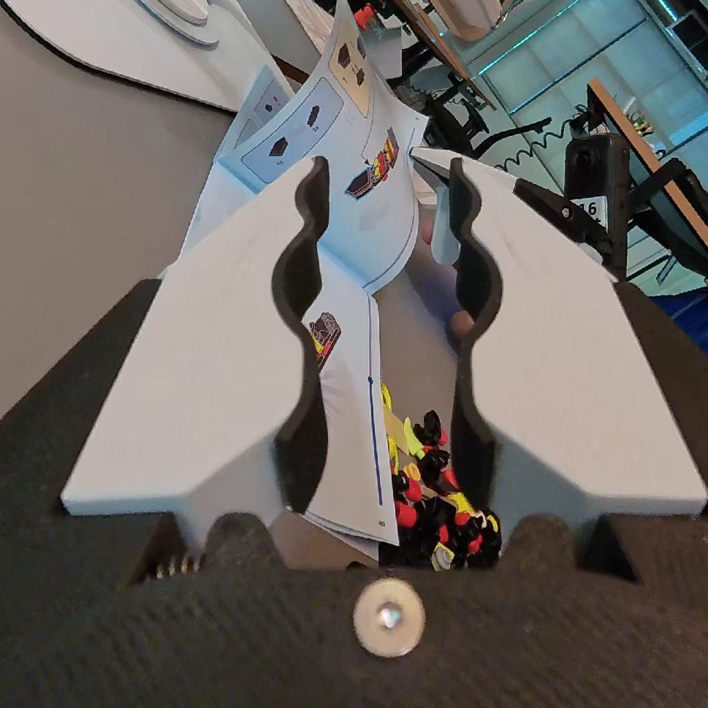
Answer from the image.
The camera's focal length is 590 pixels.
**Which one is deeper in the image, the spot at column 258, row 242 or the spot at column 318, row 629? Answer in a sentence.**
When the spot at column 318, row 629 and the spot at column 258, row 242 are compared by camera distance, the farther is the spot at column 258, row 242.

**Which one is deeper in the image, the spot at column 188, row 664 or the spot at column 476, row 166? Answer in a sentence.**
When the spot at column 476, row 166 and the spot at column 188, row 664 are compared by camera distance, the farther is the spot at column 476, row 166.

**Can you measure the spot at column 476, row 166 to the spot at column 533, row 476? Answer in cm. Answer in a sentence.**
The spot at column 533, row 476 lies at a distance from the spot at column 476, row 166 of about 7.1 centimeters.

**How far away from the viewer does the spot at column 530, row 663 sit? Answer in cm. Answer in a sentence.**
Along the camera's viewing axis, the spot at column 530, row 663 is 5.4 centimeters out.

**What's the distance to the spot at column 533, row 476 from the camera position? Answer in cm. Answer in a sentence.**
Along the camera's viewing axis, the spot at column 533, row 476 is 7.1 centimeters out.

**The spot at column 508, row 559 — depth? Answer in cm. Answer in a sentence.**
The spot at column 508, row 559 has a depth from the camera of 6.3 centimeters.

